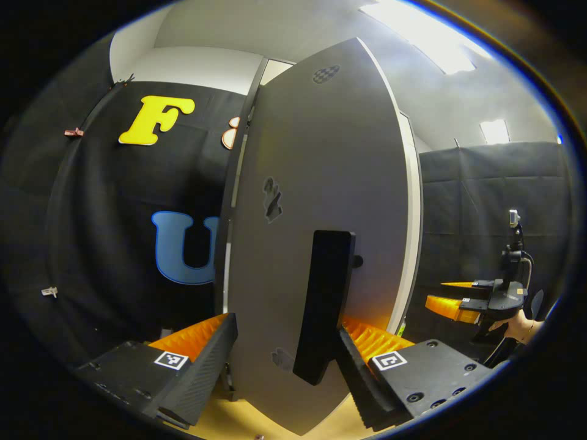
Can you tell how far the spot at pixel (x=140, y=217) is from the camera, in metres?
It's 0.553 meters away.
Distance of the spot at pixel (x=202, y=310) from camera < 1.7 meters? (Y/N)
Y
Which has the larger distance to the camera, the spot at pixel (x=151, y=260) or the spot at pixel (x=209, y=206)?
The spot at pixel (x=209, y=206) lies farther out.
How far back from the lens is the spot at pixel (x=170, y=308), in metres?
0.595 meters, roughly.
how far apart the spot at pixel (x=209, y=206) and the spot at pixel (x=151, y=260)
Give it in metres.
0.336 meters or so.
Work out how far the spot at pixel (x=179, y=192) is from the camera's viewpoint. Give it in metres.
The camera is 0.649 meters from the spot at pixel (x=179, y=192).
